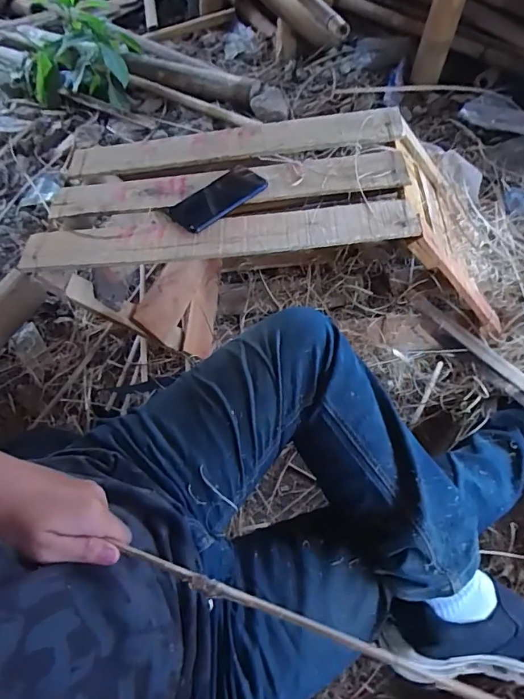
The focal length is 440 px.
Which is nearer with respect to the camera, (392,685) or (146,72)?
(392,685)

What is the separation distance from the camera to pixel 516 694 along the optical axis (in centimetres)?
57.3

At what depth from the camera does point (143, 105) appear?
4.958 feet

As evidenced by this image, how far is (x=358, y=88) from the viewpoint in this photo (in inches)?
53.93

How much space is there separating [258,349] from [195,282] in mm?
387

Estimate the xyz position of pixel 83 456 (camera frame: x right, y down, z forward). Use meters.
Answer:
(-0.211, 0.127, 0.524)

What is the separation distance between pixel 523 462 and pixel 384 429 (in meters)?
0.316

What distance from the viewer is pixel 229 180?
0.741m

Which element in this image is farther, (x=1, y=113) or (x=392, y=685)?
(x=1, y=113)

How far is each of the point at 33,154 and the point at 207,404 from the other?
126.0 centimetres

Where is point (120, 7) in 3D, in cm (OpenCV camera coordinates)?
(-56.2, -136.2, 176.3)

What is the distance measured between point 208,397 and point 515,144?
1.133m

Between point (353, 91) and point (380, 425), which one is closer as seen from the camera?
point (380, 425)

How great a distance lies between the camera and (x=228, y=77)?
139.8cm

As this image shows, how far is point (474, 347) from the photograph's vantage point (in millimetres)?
837

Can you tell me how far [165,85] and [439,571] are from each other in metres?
1.558

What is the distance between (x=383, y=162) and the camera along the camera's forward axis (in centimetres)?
71.5

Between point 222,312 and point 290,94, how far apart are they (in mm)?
896

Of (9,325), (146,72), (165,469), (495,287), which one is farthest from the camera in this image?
(146,72)

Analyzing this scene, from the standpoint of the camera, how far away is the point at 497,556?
0.714 metres

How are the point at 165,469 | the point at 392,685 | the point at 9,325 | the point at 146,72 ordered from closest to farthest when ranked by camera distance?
the point at 165,469 → the point at 392,685 → the point at 9,325 → the point at 146,72

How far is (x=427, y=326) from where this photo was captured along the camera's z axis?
2.956 ft

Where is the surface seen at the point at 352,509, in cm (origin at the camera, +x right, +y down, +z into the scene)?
(11.6, 20.7, 57.3)
